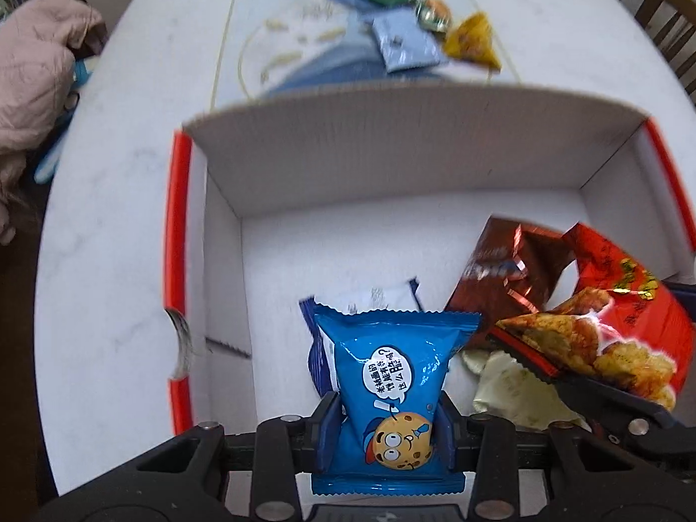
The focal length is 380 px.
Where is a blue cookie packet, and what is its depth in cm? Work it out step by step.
Location: (395, 378)
Endpoints: (388, 494), (397, 311)
Size in the image = sqrt((397 - 388)^2 + (494 - 311)^2) = 183 px
Actual size: about 6.9 cm
Depth = focal length * actual size / size in the image = 380 * 6.9 / 183 = 14.3 cm
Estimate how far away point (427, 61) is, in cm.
28.6
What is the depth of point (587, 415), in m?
0.125
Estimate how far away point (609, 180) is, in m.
0.229
